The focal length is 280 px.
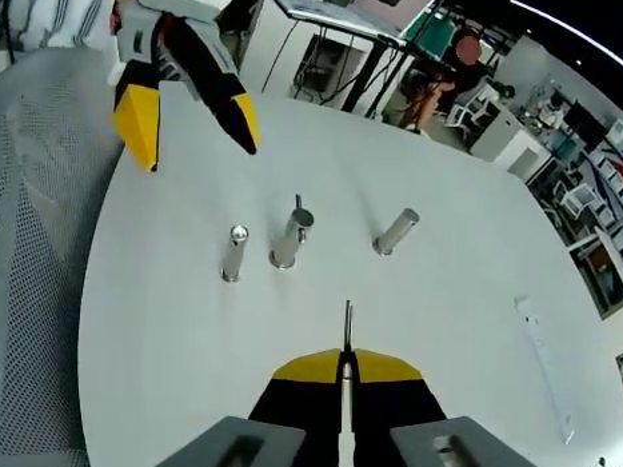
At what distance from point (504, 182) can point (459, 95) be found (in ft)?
5.81

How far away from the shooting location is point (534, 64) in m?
3.50

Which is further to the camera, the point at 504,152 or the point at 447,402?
the point at 504,152

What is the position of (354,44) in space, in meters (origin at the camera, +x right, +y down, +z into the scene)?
(0.273, -1.310, 1.634)

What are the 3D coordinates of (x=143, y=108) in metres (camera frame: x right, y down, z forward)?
(-0.091, -0.065, 0.120)

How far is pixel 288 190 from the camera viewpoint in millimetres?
339

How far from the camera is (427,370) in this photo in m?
0.25

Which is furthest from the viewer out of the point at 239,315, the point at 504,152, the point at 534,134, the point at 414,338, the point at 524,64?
the point at 524,64

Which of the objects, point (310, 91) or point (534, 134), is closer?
point (310, 91)

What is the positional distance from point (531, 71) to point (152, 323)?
644.7 cm

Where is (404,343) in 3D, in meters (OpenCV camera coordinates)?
(0.094, 0.113, 0.262)

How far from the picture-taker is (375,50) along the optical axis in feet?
2.16

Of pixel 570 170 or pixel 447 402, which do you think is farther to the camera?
pixel 570 170

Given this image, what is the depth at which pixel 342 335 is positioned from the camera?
0.809 ft

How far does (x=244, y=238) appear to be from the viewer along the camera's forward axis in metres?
0.20

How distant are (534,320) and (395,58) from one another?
2000 millimetres

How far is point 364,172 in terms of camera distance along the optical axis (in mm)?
423

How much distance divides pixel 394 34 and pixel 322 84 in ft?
6.92

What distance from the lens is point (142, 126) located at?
0.390 feet

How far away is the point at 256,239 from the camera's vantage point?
0.28 metres

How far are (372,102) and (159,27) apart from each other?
1.90m

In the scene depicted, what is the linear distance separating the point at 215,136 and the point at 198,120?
0.152ft

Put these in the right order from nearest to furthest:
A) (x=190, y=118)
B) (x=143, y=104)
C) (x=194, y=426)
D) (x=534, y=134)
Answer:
(x=143, y=104) → (x=194, y=426) → (x=190, y=118) → (x=534, y=134)
